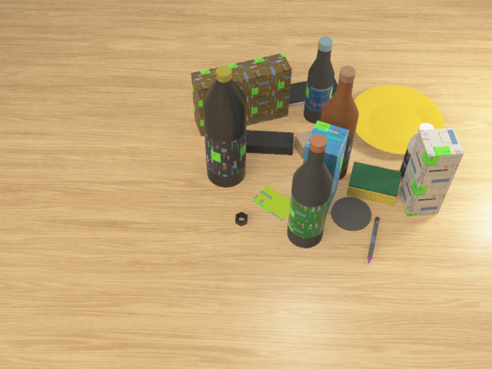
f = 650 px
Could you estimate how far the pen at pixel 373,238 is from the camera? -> 1.36 m
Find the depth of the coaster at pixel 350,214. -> 1.41 m
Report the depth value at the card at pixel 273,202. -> 1.43 m
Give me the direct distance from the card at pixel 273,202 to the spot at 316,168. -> 0.27 m
